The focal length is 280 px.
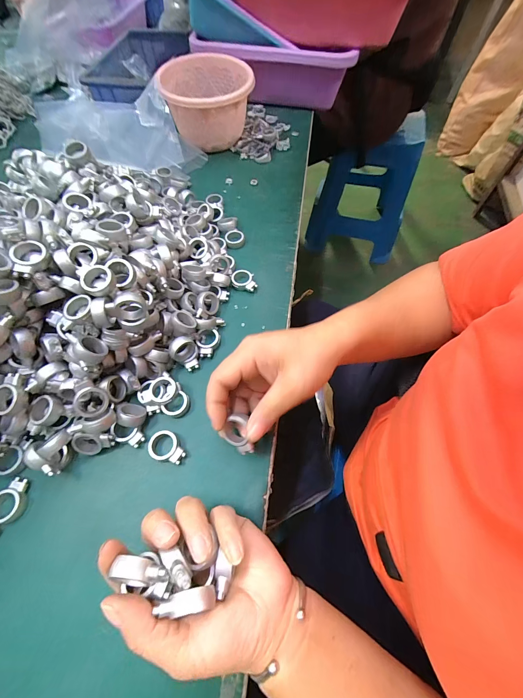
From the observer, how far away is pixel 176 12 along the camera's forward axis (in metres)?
0.659

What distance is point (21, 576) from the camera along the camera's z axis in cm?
22.1

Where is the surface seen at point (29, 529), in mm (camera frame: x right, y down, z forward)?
(-194, 151, 236)

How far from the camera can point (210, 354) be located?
0.302 m

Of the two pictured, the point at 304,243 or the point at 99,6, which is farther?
the point at 304,243

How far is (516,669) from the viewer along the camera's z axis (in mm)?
126

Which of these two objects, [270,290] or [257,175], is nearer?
[270,290]

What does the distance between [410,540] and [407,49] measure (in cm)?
96.1

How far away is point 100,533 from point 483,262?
393 millimetres

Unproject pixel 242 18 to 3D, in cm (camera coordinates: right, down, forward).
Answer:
(-3.1, -55.4, 47.2)

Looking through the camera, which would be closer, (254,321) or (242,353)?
(242,353)

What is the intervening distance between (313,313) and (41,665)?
21.50 inches

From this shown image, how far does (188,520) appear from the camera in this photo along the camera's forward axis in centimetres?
18.5

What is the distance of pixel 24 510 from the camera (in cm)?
24.0

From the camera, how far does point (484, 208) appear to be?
1.218 m

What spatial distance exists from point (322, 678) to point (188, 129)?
2.158 feet

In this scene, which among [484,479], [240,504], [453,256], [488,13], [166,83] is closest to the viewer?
[484,479]

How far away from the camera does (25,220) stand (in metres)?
0.244

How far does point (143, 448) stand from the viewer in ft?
0.869

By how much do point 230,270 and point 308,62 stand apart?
0.410m

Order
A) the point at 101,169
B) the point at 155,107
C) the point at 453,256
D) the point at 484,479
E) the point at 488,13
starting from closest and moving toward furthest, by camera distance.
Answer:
the point at 484,479
the point at 453,256
the point at 101,169
the point at 155,107
the point at 488,13

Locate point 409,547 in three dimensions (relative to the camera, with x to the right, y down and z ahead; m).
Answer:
(0.107, 0.143, 0.203)

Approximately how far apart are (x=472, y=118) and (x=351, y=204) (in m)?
0.621
